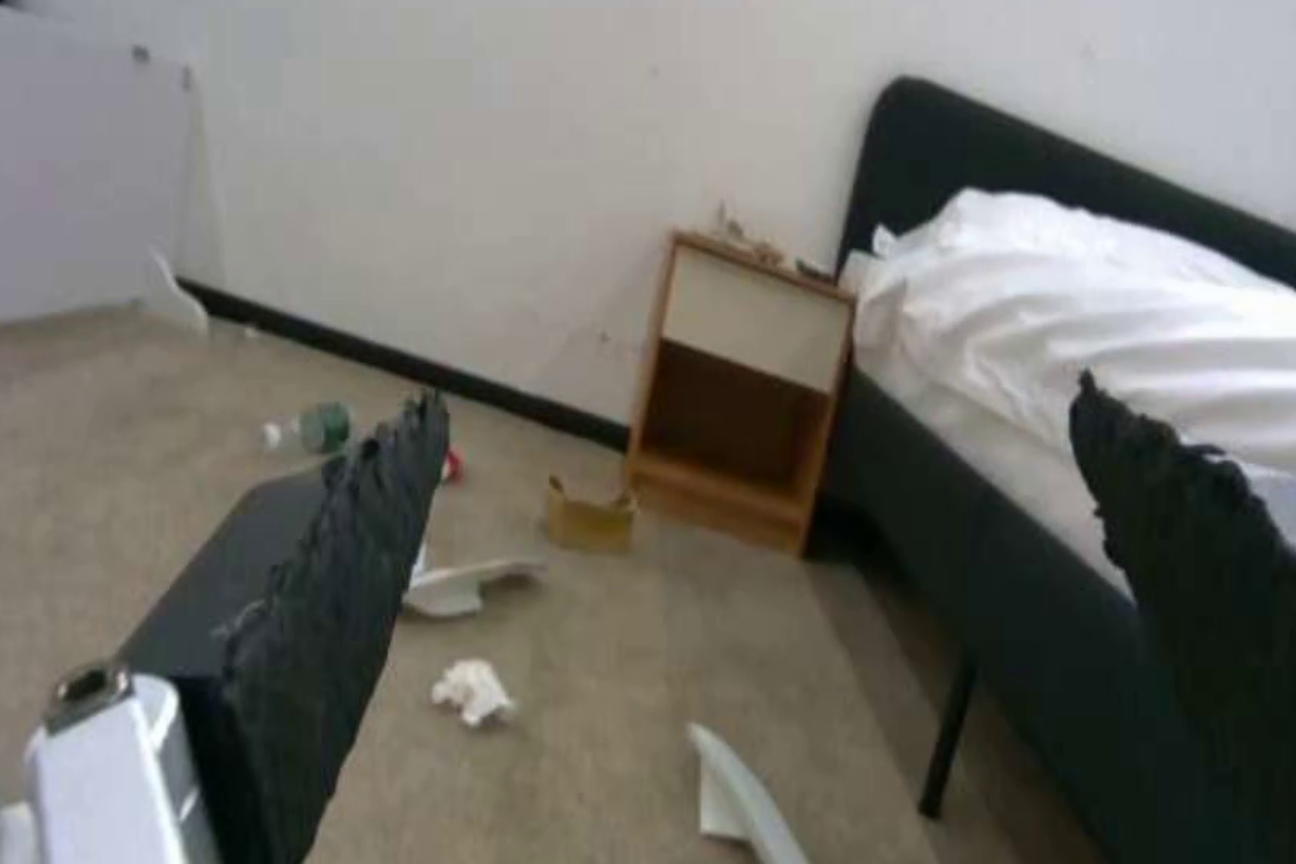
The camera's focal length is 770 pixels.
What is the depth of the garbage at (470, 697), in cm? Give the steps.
Real size ~ 6.9 cm
Edge pixels: (451, 667), (485, 720)
Size in the image = sqrt((485 - 451)**2 + (720 - 667)**2) = 63 px
Distance from the camera = focal length * real size / size in the image = 770 * 6.9 / 63 = 84.3 cm
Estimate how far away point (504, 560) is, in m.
1.22
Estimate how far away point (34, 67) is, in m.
1.31
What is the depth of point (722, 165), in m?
1.83
